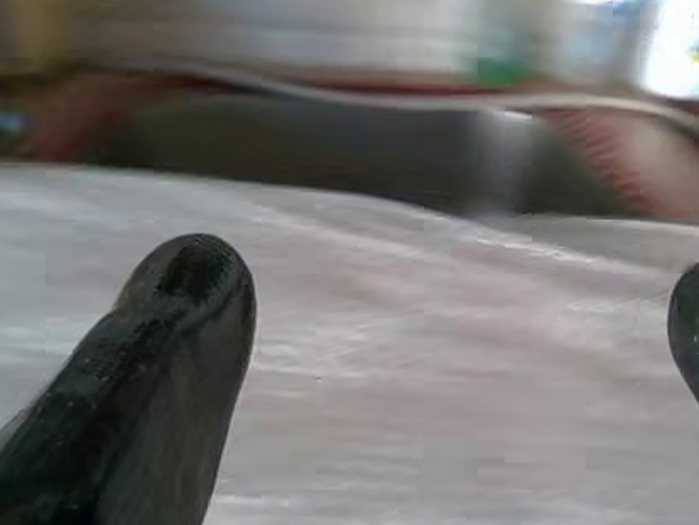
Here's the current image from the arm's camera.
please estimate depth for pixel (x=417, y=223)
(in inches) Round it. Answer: About 13 inches.
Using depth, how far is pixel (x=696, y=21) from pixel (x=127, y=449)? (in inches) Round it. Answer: About 28 inches.
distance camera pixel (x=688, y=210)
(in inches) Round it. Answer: About 17 inches.
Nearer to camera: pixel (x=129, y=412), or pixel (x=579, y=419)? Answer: Pixel (x=129, y=412).
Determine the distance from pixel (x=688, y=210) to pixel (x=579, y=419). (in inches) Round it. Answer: About 10 inches.
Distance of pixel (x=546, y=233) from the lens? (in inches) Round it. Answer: About 13 inches.
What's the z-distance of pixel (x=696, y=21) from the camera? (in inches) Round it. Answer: About 25 inches.
